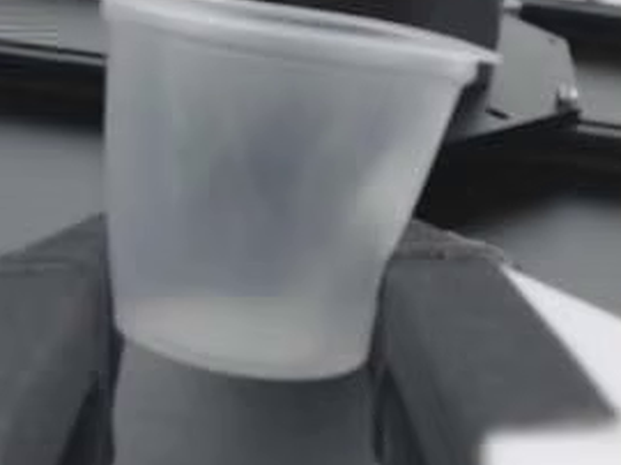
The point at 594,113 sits 66.9 cm from the camera.
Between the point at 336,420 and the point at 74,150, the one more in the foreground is the point at 336,420.
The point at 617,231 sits 57.2 cm from the camera.
